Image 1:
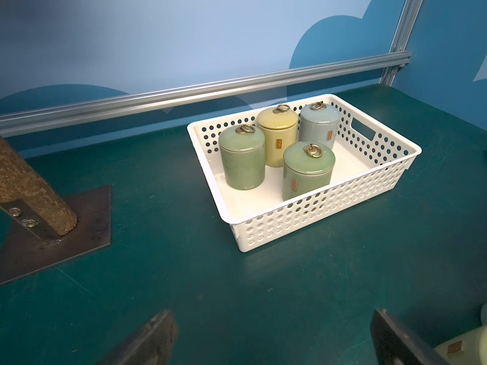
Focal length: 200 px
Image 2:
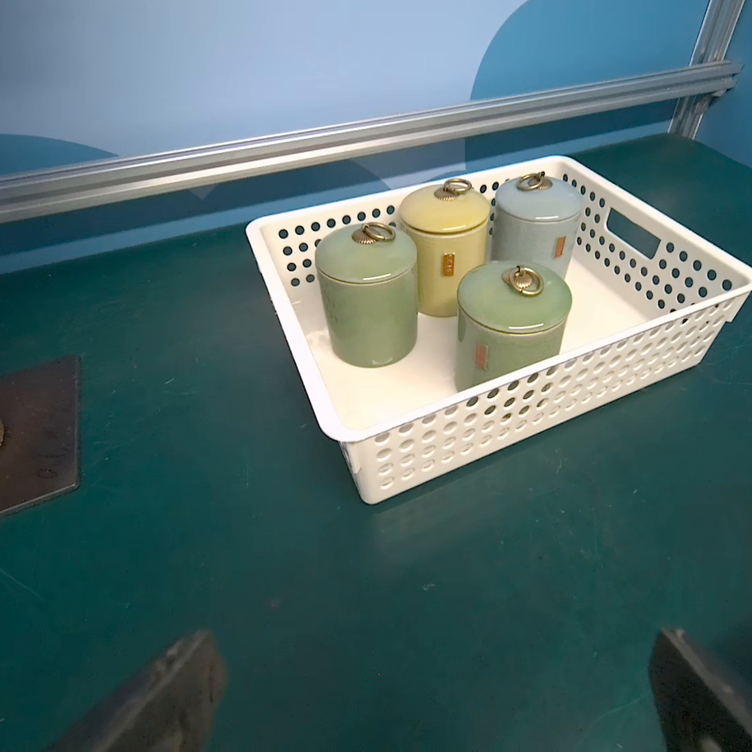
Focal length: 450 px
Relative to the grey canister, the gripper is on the left.
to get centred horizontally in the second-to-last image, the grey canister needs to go left.
